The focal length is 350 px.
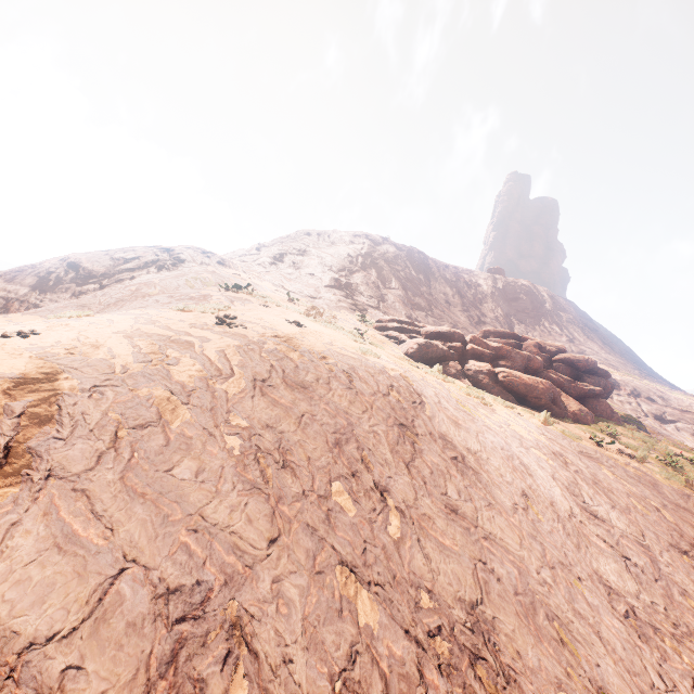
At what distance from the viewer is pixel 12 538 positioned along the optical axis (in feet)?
8.77

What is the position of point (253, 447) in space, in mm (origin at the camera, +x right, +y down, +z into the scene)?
(-1282, 1371, 4742)

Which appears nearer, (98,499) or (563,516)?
(98,499)

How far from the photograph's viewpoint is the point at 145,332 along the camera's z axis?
6.76 meters

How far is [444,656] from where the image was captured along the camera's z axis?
3521mm

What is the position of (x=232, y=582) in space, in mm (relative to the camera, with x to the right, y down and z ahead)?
(-1042, 2148, 3160)

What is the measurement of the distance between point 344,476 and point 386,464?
96cm

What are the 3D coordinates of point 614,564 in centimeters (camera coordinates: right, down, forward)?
(503, 409, 654)

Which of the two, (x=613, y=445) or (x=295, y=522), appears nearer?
(x=295, y=522)

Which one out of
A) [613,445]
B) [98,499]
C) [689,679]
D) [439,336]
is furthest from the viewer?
[439,336]

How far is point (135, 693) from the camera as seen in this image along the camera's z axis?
91.8 inches

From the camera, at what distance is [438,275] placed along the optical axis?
47000mm

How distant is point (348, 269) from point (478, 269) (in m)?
53.1

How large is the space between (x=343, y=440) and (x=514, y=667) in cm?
333

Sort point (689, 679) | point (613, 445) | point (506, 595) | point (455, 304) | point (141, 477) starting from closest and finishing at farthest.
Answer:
1. point (141, 477)
2. point (506, 595)
3. point (689, 679)
4. point (613, 445)
5. point (455, 304)

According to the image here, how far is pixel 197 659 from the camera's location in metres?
2.61

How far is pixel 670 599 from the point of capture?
20.9 feet

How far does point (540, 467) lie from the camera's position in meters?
8.02

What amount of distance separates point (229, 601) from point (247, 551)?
1.59 ft

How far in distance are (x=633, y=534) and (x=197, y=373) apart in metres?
9.57

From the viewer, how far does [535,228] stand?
7325 cm

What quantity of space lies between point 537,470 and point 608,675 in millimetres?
3945

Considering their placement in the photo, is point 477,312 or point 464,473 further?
point 477,312
